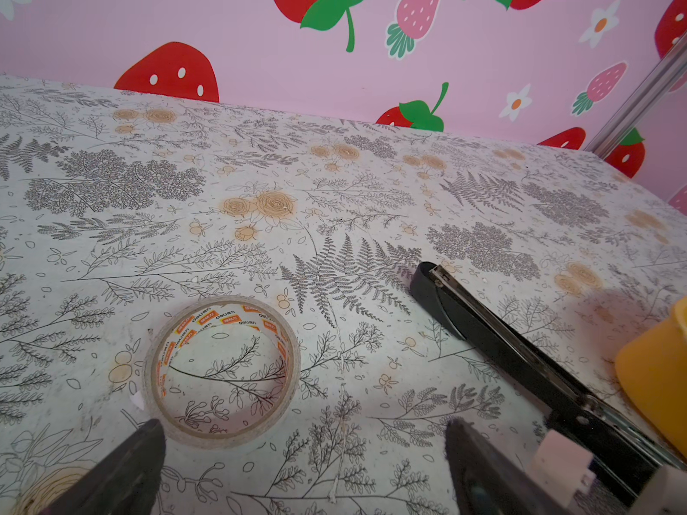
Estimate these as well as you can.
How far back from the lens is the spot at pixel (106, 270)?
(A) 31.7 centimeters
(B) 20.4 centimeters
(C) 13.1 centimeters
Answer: (B)
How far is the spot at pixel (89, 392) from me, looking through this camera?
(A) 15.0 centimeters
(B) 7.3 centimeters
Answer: (A)
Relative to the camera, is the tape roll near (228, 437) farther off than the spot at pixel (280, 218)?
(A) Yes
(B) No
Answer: (B)
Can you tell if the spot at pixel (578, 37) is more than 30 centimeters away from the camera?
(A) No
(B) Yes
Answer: (B)
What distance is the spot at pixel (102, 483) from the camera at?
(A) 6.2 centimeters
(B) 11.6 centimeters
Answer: (A)
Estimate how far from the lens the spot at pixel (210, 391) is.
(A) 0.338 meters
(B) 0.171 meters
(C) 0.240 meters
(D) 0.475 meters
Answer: (B)
